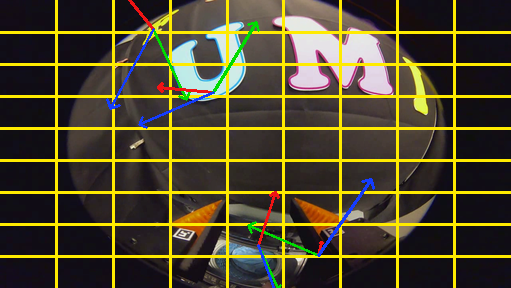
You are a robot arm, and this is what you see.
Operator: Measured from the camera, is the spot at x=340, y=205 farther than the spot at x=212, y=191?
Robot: No
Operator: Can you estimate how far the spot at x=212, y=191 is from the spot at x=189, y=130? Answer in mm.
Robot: 530 mm
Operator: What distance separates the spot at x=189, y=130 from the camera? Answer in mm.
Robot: 516 mm
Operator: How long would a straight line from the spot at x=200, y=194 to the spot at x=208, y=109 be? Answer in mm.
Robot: 839 mm
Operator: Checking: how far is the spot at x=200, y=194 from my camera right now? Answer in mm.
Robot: 942 mm
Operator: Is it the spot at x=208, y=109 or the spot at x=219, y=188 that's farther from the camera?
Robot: The spot at x=219, y=188
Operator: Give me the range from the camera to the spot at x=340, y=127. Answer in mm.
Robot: 353 mm
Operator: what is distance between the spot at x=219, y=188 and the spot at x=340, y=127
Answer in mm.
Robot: 751 mm
